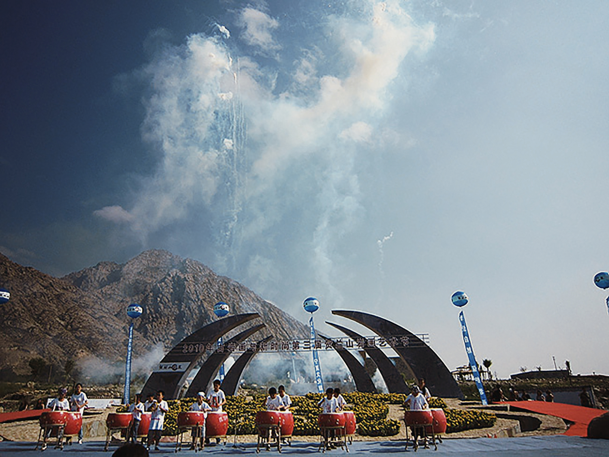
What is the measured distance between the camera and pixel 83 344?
6781 cm

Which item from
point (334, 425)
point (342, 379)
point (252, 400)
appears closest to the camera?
point (334, 425)

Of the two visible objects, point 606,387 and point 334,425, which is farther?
point 606,387

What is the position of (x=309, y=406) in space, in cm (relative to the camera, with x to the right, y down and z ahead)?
(18, 652, 1505)

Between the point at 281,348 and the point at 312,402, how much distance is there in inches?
166

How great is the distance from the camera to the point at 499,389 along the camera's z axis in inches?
714

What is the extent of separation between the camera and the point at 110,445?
33.1ft

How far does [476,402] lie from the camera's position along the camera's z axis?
1688 cm

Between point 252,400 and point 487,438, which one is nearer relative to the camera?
point 487,438

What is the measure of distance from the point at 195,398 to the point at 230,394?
349 centimetres

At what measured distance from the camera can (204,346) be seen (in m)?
19.1

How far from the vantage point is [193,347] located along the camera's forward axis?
751 inches

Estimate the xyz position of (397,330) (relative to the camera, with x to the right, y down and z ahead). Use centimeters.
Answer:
(441, 484, 1946)

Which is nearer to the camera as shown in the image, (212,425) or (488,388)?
(212,425)

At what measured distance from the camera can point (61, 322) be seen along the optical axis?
69752mm

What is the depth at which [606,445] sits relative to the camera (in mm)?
7443

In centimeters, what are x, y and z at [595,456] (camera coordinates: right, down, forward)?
(448, 351, 632)

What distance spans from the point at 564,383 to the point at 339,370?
43.0m

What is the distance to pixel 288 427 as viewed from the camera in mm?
8964

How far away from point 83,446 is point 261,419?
4.77m

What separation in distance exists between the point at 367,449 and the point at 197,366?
72.8 metres

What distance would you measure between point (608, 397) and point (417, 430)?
2672 centimetres

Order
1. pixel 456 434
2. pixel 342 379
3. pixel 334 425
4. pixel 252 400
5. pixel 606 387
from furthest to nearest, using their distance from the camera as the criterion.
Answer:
1. pixel 342 379
2. pixel 606 387
3. pixel 252 400
4. pixel 456 434
5. pixel 334 425
